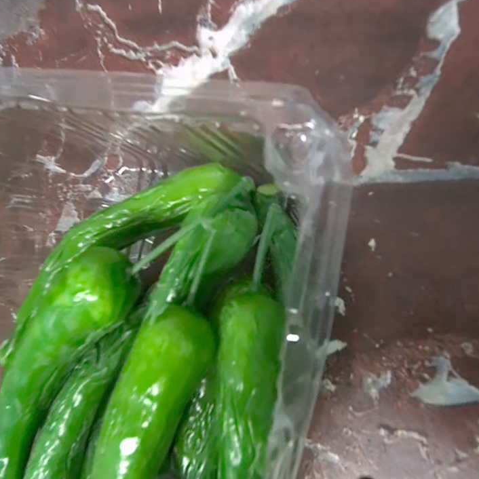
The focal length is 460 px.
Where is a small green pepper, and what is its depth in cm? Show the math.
Location: (174, 349)
Opposite edges: (99, 432), (163, 463)
Apparent size = √((163 − 99)² + (463 − 432)²) = 71 px
Real size ≈ 2.0 cm
Distance = focal length × real size / apparent size = 460 × 2.0 / 71 = 13.0 cm
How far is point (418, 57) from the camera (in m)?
0.14
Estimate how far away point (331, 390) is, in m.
0.15
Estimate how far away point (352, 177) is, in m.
0.15
